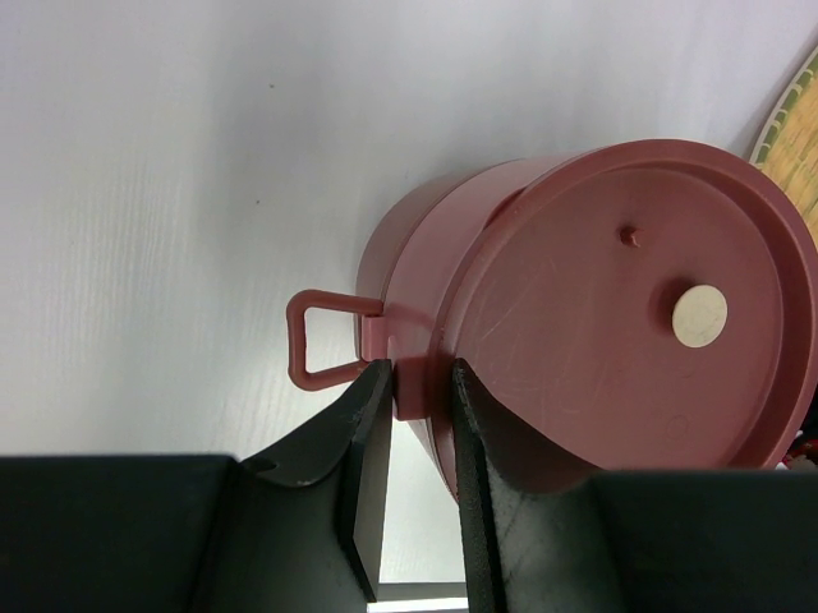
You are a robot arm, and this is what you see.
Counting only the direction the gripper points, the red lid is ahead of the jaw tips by 0.023 metres.
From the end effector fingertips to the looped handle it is 0.054 metres.
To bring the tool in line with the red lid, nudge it right.
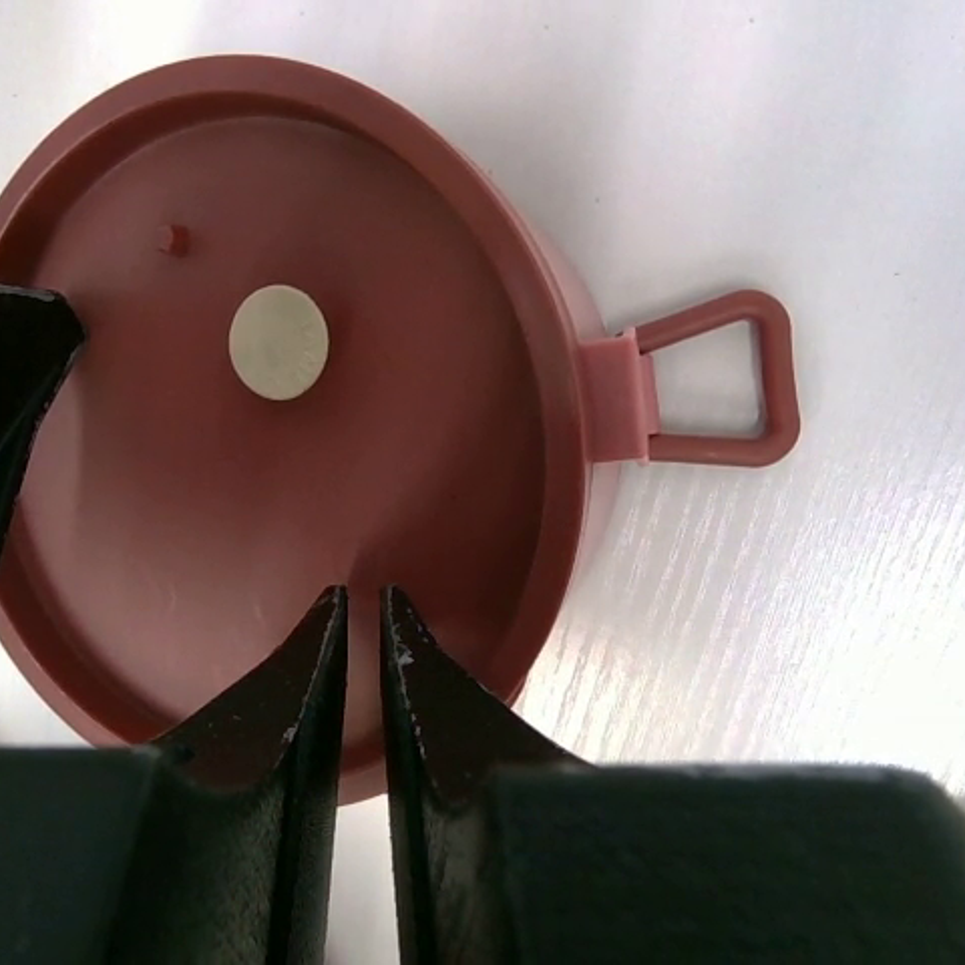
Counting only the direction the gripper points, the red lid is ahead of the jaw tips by 0.022 metres.
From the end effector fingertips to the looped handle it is 0.109 metres.
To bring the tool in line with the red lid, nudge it left.
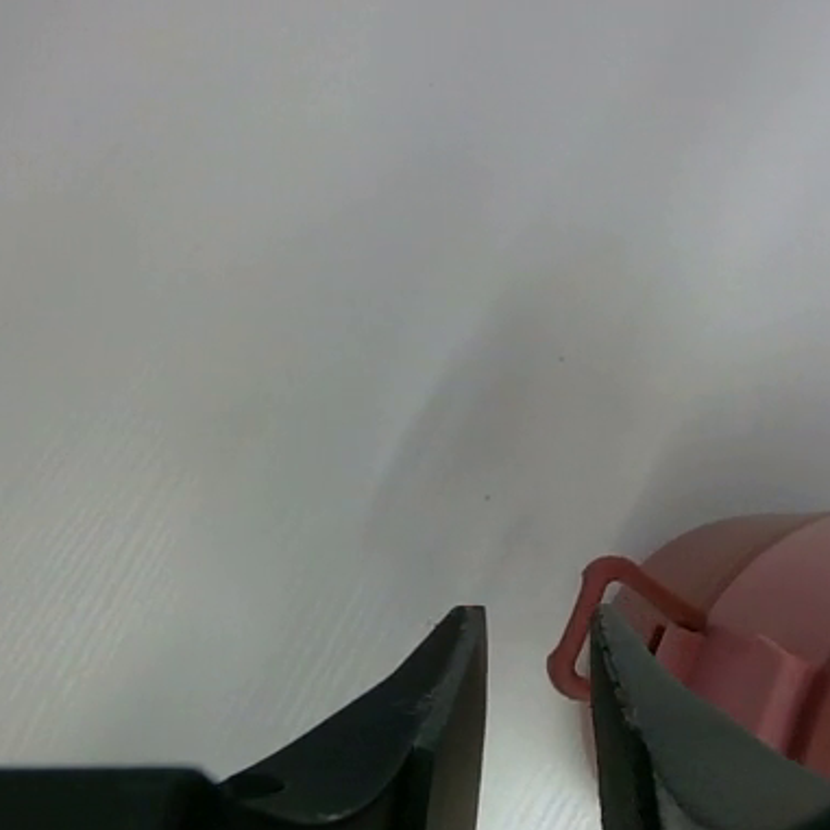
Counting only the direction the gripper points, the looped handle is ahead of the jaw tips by 0.051 metres.
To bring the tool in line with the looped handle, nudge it right.
